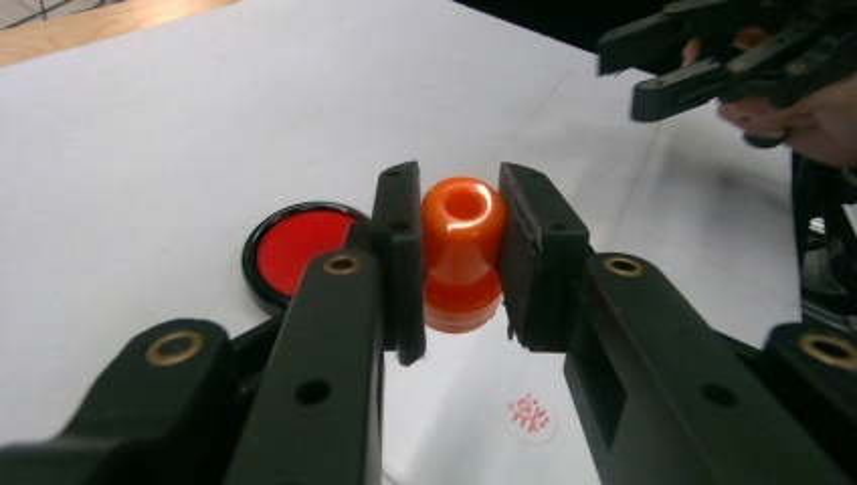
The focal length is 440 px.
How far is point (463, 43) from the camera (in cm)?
42.3
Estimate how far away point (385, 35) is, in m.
0.41
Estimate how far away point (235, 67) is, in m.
0.33
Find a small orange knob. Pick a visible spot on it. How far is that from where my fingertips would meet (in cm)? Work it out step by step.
Where the fingertips would meet: pixel (447, 223), depth ≈ 10.8 cm
Small orange knob: pixel (461, 205), depth ≈ 10.2 cm
Forward = object depth − fingertip depth = 10.2 − 10.8 = -0.6 cm
Right of the fingertips ≈ 0.3 cm
Down from the fingertips ≈ -0.4 cm
Total distance = √(forward² + right² + down²) = √((-0.6)² + 0.3² + (-0.4)²) = 0.8 cm
